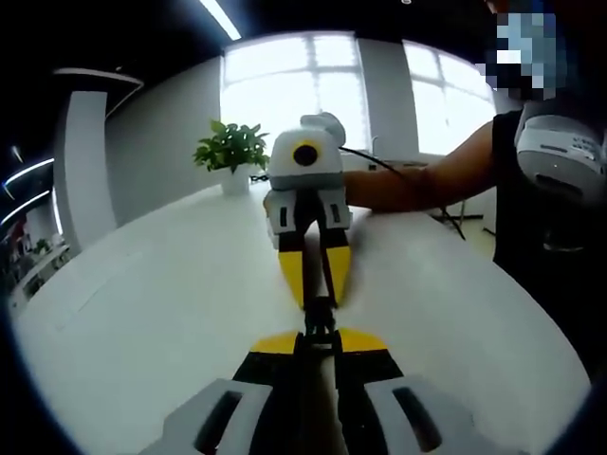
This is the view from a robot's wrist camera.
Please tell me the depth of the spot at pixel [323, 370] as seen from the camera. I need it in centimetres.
~10.6 centimetres.

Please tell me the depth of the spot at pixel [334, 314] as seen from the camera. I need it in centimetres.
~15.3 centimetres.

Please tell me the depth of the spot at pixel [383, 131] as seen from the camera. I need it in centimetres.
~203.2 centimetres.

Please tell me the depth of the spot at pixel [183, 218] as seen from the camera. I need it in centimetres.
~53.6 centimetres.

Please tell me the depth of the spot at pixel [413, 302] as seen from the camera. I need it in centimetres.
~15.0 centimetres.

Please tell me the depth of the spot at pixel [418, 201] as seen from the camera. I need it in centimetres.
~34.9 centimetres.

